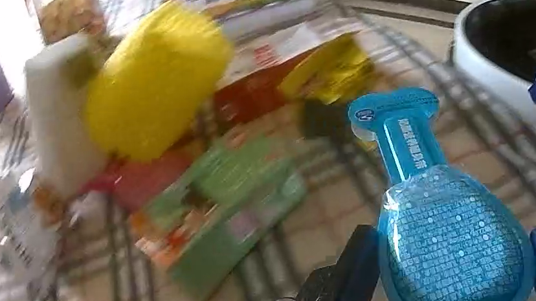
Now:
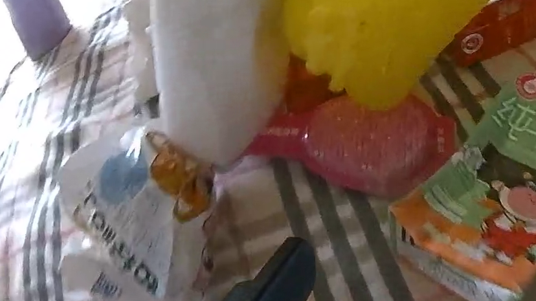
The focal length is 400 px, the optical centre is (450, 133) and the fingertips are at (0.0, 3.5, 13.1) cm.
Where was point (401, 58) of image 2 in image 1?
[155, 132]
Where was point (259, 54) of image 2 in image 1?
[82, 127]
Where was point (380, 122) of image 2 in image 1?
[152, 171]
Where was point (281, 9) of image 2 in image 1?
[87, 102]
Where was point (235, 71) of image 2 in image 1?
[67, 139]
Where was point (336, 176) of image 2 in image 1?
[125, 205]
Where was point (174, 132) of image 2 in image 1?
[46, 173]
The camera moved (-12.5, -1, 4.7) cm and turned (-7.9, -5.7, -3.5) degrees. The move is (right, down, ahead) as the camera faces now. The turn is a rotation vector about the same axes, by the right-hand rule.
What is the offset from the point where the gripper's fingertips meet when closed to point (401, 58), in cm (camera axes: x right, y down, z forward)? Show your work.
In image 1: (155, 132)
Lens distortion: too large to triangulate
Depth by eye ~ 11.7 cm
Right of the camera = (x - centre x) * depth / focal length = (401 - 450) * 11.7 / 400 = -1.4 cm
Down from the camera = (y - centre y) * depth / focal length = (58 - 133) * 11.7 / 400 = -2.2 cm
From the fingertips = (right, down, depth) - fingertips = (-1.4, -2.2, 11.7) - (0.0, 3.5, 13.1) = (-1.4, -5.7, -1.4) cm
Between the fingers? no
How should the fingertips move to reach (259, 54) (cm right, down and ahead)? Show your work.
In image 1: (82, 127)
Lens distortion: too large to triangulate
Depth by eye ~ 11.7 cm
Right of the camera ~ -6.2 cm
Down from the camera ~ -2.6 cm
From the fingertips = (right, down, depth) - fingertips = (-6.2, -2.6, 11.7) - (0.0, 3.5, 13.1) = (-6.2, -6.1, -1.4) cm
Between the fingers? no
